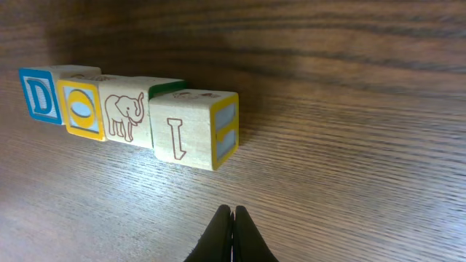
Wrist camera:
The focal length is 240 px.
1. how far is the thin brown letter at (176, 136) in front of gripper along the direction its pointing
0.8 inches more.
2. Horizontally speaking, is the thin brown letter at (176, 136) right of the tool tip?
nope
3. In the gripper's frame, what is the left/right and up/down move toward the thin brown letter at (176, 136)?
Go 0.9 inches left and 1.0 inches up.
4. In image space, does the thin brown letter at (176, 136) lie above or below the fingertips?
The thin brown letter at (176, 136) appears above the fingertips in the image.
